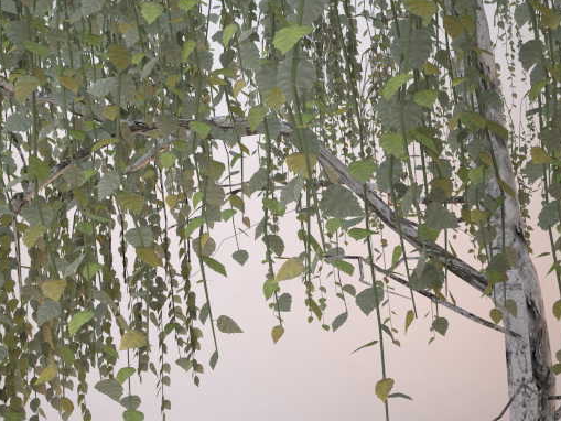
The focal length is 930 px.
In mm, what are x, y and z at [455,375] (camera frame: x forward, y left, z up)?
(3936, -755, -711)

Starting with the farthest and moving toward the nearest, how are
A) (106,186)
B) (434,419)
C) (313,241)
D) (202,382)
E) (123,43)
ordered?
(202,382)
(434,419)
(123,43)
(106,186)
(313,241)

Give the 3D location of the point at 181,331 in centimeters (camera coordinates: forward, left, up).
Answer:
(198, 20, -25)

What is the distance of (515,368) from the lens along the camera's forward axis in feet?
5.20

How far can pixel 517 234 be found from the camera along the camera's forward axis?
1629mm

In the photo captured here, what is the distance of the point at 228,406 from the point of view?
4.17 meters

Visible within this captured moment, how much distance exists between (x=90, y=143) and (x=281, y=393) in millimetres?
2779

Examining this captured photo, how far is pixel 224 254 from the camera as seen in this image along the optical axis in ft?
14.0

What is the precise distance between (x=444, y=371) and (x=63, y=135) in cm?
203

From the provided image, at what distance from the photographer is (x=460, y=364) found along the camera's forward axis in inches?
155

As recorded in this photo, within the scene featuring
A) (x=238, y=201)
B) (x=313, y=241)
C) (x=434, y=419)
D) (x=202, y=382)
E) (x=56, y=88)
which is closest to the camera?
(x=313, y=241)

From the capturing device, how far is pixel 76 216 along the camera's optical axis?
2.03 metres

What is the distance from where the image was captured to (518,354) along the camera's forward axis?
1.58m

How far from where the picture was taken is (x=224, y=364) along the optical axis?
4.20 meters

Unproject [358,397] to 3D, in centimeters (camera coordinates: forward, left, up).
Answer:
(403, -34, -82)

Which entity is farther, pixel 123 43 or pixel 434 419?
pixel 434 419

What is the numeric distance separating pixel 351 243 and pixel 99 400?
4.31 ft

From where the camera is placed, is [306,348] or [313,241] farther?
[306,348]

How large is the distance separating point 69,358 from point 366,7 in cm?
335

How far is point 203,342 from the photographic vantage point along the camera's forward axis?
4236 millimetres

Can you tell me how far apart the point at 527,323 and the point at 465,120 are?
2.26 ft

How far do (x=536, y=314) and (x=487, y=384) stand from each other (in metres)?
2.41

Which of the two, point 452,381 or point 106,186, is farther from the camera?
point 452,381
